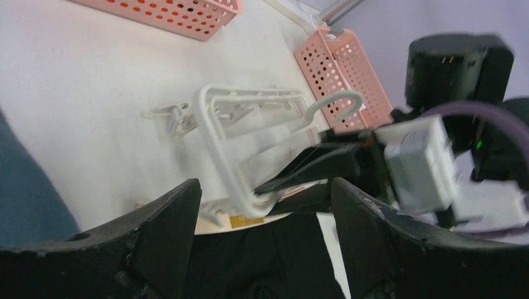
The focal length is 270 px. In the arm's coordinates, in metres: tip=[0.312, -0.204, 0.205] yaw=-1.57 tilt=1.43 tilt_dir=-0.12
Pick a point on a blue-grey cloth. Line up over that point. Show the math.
Blue-grey cloth: pixel (37, 220)
Spot straight below the gripper: (147, 236)
Offset right in the image ≈ -0.092 m
Offset up in the image ≈ -0.003 m
Image right, in the arm's axes = (cos(yaw), sin(yaw)) = (cos(-1.57), sin(-1.57)) = (0.001, -1.000)
Image up, in the arm's axes = (-sin(yaw), cos(yaw)) = (1.000, 0.001)
Move = offset right × image right + offset up × image up = -0.092 × (0.001, -1.000) + (-0.003) × (1.000, 0.001) = (-0.003, 0.092) m
Target = tip + move = (0.312, -0.204) + (-0.003, 0.092) = (0.309, -0.112) m
Length of the move = √((-0.003)² + 0.092²) = 0.092 m
Lined up before moving (within 0.02 m)? 0.092 ≥ 0.02, so no
